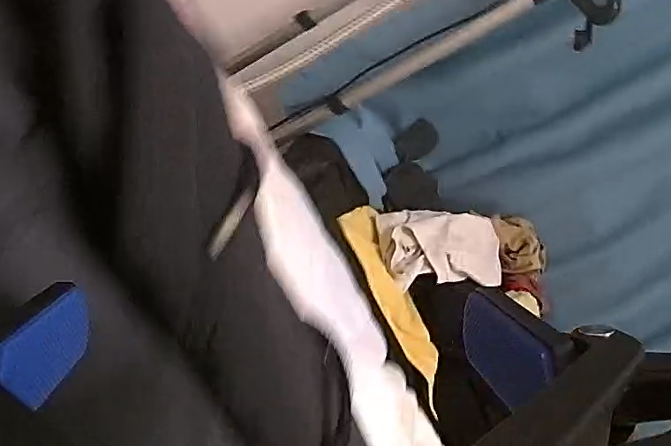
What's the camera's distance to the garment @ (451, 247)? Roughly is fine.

1.14 m

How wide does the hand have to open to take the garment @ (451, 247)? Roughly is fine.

0.12 m

